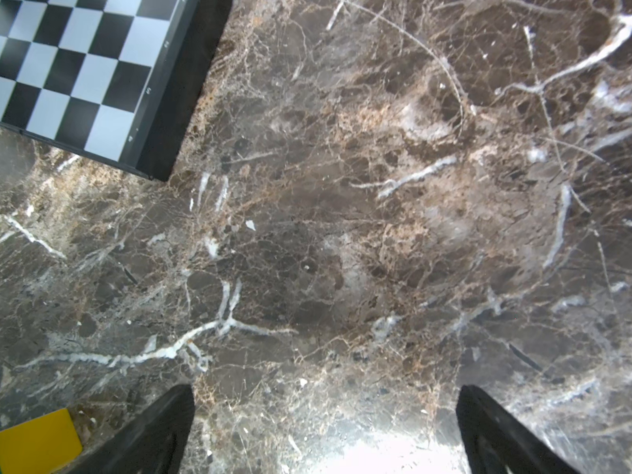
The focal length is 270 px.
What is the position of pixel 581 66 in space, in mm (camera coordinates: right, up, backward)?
(145, 87, -143)

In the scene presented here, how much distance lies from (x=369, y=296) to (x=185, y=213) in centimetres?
14.0

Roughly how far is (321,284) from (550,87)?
0.16m

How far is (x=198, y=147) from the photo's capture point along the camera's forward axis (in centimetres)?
20.1

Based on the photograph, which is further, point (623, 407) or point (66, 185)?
point (66, 185)

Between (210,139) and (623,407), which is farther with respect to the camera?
(210,139)

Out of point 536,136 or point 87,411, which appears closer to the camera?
point 536,136

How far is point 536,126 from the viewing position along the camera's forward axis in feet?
0.47

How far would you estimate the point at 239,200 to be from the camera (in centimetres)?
18.5

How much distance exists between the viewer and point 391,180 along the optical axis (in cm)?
16.0

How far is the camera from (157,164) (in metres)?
0.19

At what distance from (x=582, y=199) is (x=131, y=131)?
0.870 feet

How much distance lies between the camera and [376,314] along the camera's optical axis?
0.493 feet

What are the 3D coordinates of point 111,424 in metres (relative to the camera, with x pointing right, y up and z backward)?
(-0.140, -0.120, -0.184)

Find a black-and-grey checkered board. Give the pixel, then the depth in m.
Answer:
[63, 74], 0.206 m

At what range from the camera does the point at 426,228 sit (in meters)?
0.15

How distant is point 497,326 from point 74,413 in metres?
0.28

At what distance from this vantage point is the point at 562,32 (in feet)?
0.48
